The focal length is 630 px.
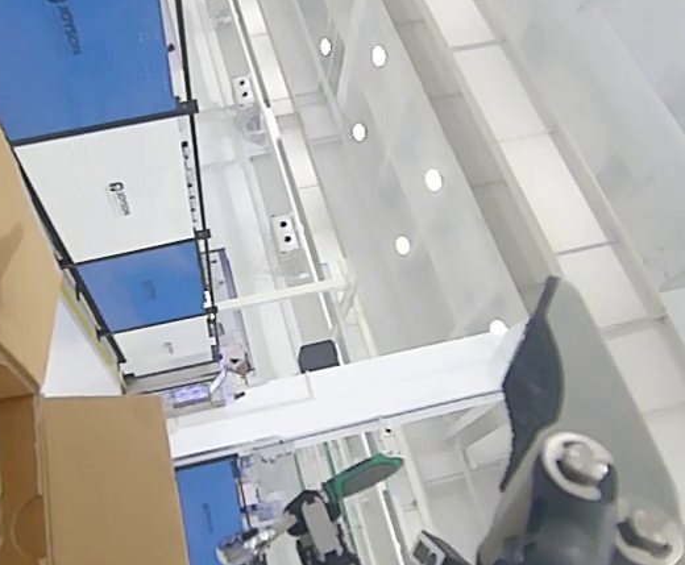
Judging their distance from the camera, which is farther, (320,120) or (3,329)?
(320,120)

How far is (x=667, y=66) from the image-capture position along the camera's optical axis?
4931mm

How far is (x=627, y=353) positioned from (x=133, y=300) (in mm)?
3812

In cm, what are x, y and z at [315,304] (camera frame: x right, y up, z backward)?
(-31.3, -26.1, -757.5)

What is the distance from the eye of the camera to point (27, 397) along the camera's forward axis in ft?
1.739

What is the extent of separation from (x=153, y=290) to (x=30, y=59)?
93.12 inches

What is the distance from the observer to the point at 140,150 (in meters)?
3.449

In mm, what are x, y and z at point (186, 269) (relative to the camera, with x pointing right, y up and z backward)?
(-1150, 98, -4625)

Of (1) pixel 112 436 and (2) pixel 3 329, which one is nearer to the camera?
(2) pixel 3 329

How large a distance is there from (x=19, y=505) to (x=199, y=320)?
16.601ft

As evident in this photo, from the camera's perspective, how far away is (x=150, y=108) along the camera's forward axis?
3.199 meters

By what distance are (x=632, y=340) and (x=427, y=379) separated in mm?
1711

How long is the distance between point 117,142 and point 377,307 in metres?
4.834

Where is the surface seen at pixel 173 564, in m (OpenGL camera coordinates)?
(-0.141, -0.240, -0.526)

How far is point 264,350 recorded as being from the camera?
23.233 feet

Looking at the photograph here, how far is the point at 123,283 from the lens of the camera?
15.110ft

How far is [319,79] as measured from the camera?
789.6 centimetres

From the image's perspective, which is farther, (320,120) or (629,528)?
(320,120)

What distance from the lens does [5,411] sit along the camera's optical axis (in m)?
0.523

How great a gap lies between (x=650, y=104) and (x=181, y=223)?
3.574 metres

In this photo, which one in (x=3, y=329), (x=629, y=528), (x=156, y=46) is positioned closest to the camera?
(x=629, y=528)

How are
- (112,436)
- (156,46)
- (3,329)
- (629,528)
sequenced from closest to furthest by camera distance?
1. (629,528)
2. (3,329)
3. (112,436)
4. (156,46)

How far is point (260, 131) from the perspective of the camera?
23.776 feet
